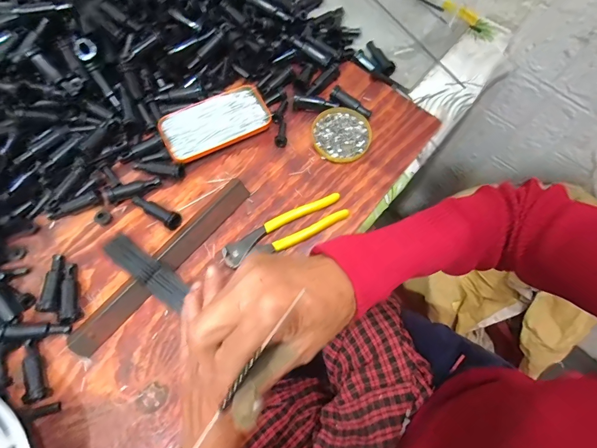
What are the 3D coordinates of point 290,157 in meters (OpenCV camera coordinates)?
(-0.011, -0.094, 0.475)

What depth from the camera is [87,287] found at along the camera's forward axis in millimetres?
410

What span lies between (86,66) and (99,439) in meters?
0.454

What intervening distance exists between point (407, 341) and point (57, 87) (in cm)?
59.7

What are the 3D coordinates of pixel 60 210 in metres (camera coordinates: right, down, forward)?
(-0.296, -0.017, 0.421)

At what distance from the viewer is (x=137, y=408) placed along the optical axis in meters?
0.362

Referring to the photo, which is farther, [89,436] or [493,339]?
[493,339]

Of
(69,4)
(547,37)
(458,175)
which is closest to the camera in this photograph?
(69,4)

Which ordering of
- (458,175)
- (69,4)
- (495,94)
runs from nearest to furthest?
(69,4), (495,94), (458,175)

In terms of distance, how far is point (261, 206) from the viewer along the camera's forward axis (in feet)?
1.474

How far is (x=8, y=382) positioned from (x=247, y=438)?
0.331 meters

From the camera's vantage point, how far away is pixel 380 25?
1.881 feet

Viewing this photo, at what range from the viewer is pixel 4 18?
0.444 meters

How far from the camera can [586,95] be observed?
1.848ft

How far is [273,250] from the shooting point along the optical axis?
0.417 metres

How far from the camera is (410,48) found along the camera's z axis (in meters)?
0.558

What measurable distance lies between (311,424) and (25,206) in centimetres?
50.7

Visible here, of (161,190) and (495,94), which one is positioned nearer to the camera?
(161,190)

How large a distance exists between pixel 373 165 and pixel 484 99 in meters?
0.387

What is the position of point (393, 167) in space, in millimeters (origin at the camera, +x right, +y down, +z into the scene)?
(135, -80, 481)

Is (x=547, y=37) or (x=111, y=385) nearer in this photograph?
(x=111, y=385)

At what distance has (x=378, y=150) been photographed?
1.595 ft

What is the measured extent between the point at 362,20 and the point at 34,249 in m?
0.603
